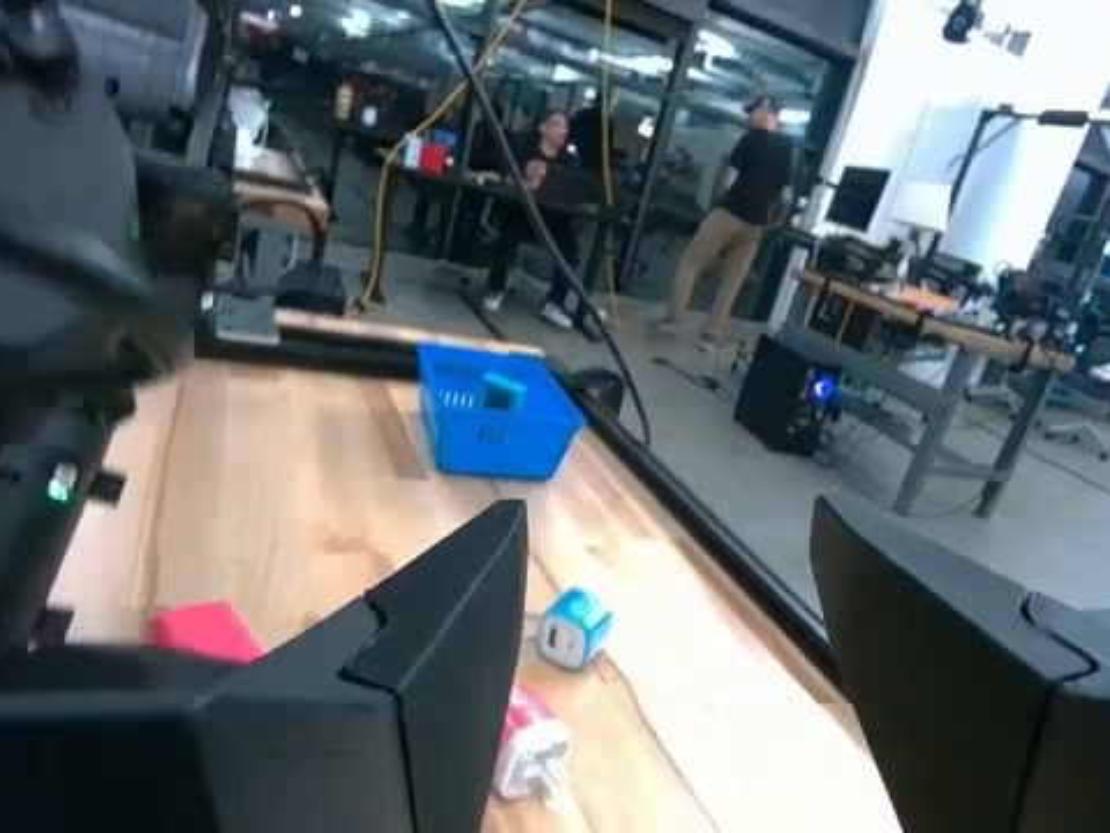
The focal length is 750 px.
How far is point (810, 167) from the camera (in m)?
5.827
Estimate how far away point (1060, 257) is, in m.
4.437
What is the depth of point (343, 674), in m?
0.060
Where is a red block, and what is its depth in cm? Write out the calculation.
Location: (200, 628)
Edges: (154, 619), (249, 635)
Size in pixels = √((249 − 154)² + (635 − 619)²) = 96 px
Physical size ≈ 3.7 cm
Distance = focal length × physical size ÷ size in pixels = 750 × 3.7 ÷ 96 = 28.9 cm
